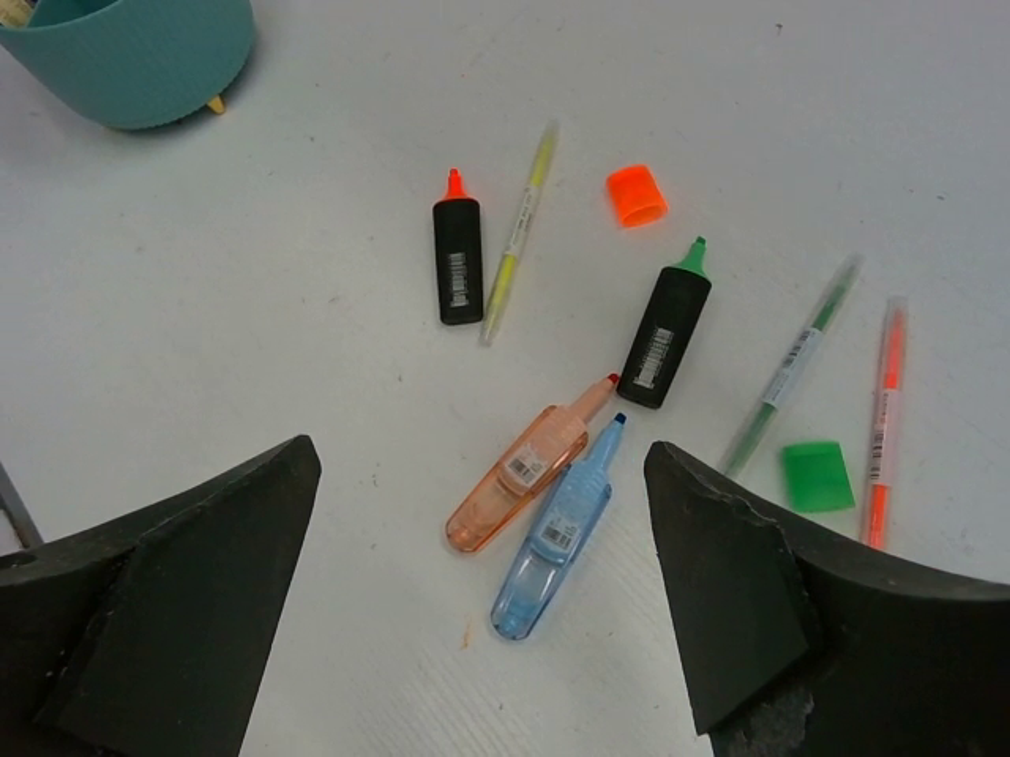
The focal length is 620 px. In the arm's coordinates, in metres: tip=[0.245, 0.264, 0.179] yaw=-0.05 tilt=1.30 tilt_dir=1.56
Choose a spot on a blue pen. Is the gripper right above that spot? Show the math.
Blue pen: pixel (570, 513)
Where the gripper would land: (532, 551)
Gap right in the picture: about 0.018 m
Gap up in the picture: about 0.018 m
Picture right, in the arm's axes = (cos(yaw), sin(yaw)) = (cos(-0.05), sin(-0.05)) = (0.999, -0.050)
Picture up, in the arm's axes = (-sin(yaw), cos(yaw)) = (0.050, 0.999)
Move = gap right * picture right + gap up * picture up = 0.018 * (0.999, -0.050) + 0.018 * (0.050, 0.999) = (0.019, 0.017) m
Target = tip + move = (0.245, 0.264) + (0.019, 0.017) = (0.264, 0.281) m
Distance to move = sqrt(0.019^2 + 0.017^2) = 0.025 m
Lined up (within 0.02 m)? 0.025 >= 0.02, so no
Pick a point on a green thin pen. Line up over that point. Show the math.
Green thin pen: pixel (786, 377)
Where the gripper would land: (532, 551)
Gap right in the picture: about 0.126 m
Gap up in the picture: about 0.084 m
Picture right, in the arm's axes = (cos(yaw), sin(yaw)) = (cos(-0.05), sin(-0.05)) = (0.999, -0.050)
Picture up, in the arm's axes = (-sin(yaw), cos(yaw)) = (0.050, 0.999)
Move = gap right * picture right + gap up * picture up = 0.126 * (0.999, -0.050) + 0.084 * (0.050, 0.999) = (0.130, 0.078) m
Target = tip + move = (0.245, 0.264) + (0.130, 0.078) = (0.375, 0.342) m
Distance to move = sqrt(0.130^2 + 0.078^2) = 0.152 m
Lined up before moving (within 0.02 m)? 0.152 >= 0.02, so no
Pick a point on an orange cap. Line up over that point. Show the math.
Orange cap: pixel (639, 204)
Where the gripper would land: (532, 551)
Gap right in the picture: about 0.062 m
Gap up in the picture: about 0.187 m
Picture right, in the arm's axes = (cos(yaw), sin(yaw)) = (cos(-0.05), sin(-0.05)) = (0.999, -0.050)
Picture up, in the arm's axes = (-sin(yaw), cos(yaw)) = (0.050, 0.999)
Move = gap right * picture right + gap up * picture up = 0.062 * (0.999, -0.050) + 0.187 * (0.050, 0.999) = (0.071, 0.184) m
Target = tip + move = (0.245, 0.264) + (0.071, 0.184) = (0.316, 0.448) m
Distance to move = sqrt(0.071^2 + 0.184^2) = 0.197 m
Lined up before moving (within 0.02 m)? 0.197 >= 0.02, so no
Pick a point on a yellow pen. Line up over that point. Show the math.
Yellow pen: pixel (542, 164)
Where the gripper would land: (532, 551)
Gap right in the picture: about 0.007 m
Gap up in the picture: about 0.228 m
Picture right, in the arm's axes = (cos(yaw), sin(yaw)) = (cos(-0.05), sin(-0.05)) = (0.999, -0.050)
Picture up, in the arm's axes = (-sin(yaw), cos(yaw)) = (0.050, 0.999)
Move = gap right * picture right + gap up * picture up = 0.007 * (0.999, -0.050) + 0.228 * (0.050, 0.999) = (0.018, 0.227) m
Target = tip + move = (0.245, 0.264) + (0.018, 0.227) = (0.263, 0.491) m
Distance to move = sqrt(0.018^2 + 0.227^2) = 0.228 m
Lined up before moving (within 0.02 m)? 0.228 >= 0.02, so no
